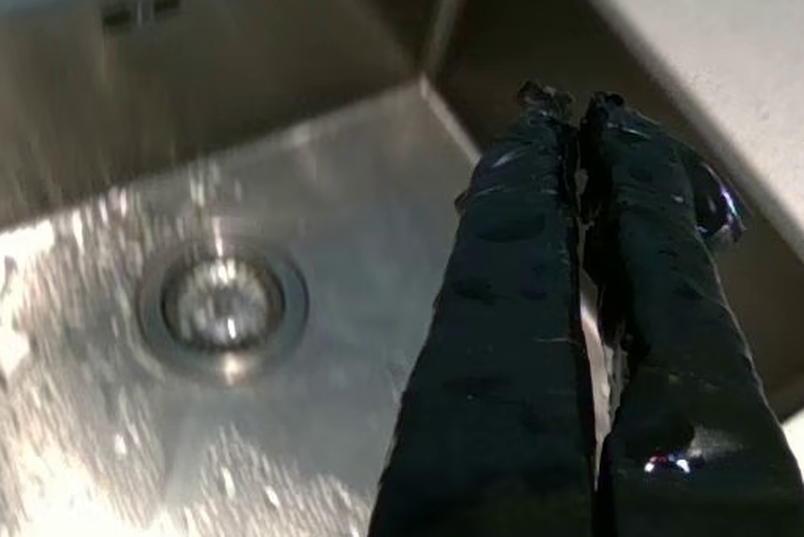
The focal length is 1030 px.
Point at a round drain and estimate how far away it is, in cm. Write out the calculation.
Pixel: (225, 293)
Edge pixels: (142, 296), (303, 324)
Apparent size = sqrt((303 - 142)^2 + (324 - 296)^2) = 163 px
Actual size: about 10.8 cm
Depth = focal length * actual size / apparent size = 1030 * 10.8 / 163 = 68.2 cm
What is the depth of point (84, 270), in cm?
68.3
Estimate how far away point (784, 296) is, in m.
0.594
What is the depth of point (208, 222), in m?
0.720
